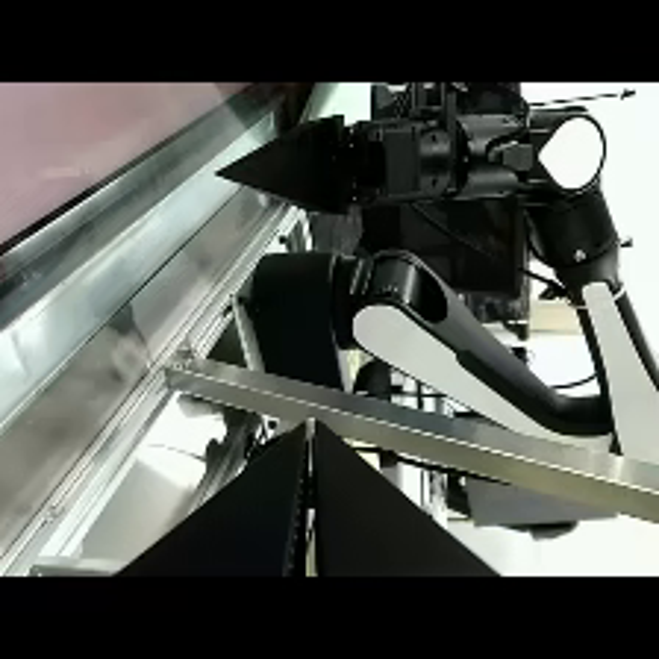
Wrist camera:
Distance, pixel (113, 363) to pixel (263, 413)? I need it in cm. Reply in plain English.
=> approx 9.9 cm
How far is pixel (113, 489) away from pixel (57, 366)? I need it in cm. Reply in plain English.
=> 7.8 cm or so.
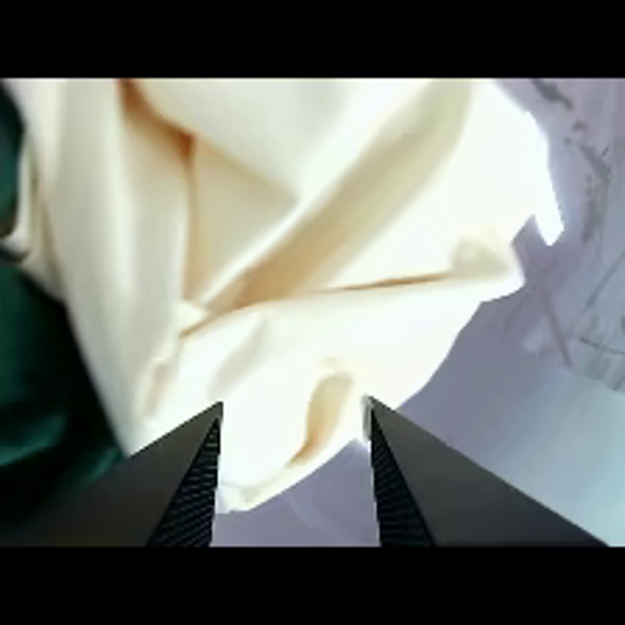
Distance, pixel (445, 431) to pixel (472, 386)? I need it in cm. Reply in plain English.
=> approx 4.3 cm
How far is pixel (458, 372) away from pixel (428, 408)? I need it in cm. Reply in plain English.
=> 3.9 cm or so.
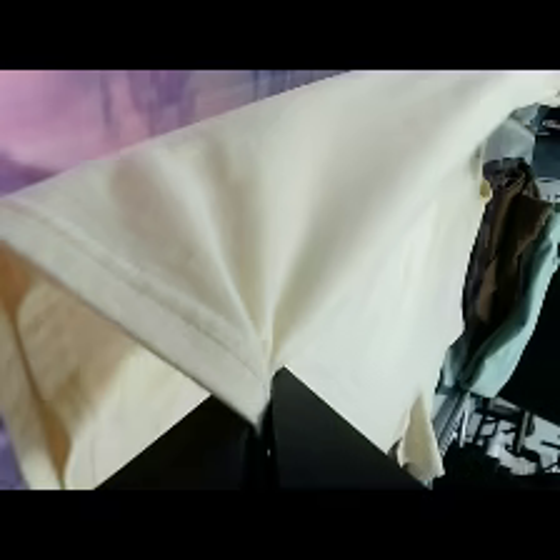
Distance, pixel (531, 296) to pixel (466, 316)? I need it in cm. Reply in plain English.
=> approx 10.6 cm
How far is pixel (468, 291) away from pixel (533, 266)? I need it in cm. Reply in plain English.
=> 11.7 cm or so.
